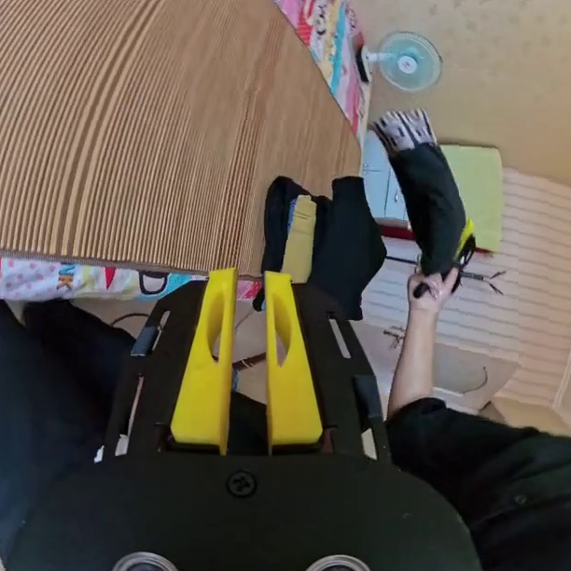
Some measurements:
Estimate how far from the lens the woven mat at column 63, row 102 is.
19.9 centimeters
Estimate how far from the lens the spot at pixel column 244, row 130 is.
52.8 centimeters
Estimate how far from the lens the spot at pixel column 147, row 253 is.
37.9 centimeters
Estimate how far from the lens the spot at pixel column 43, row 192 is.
21.4 centimeters
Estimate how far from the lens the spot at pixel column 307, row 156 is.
82.4 centimeters
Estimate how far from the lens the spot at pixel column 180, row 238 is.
43.7 centimeters
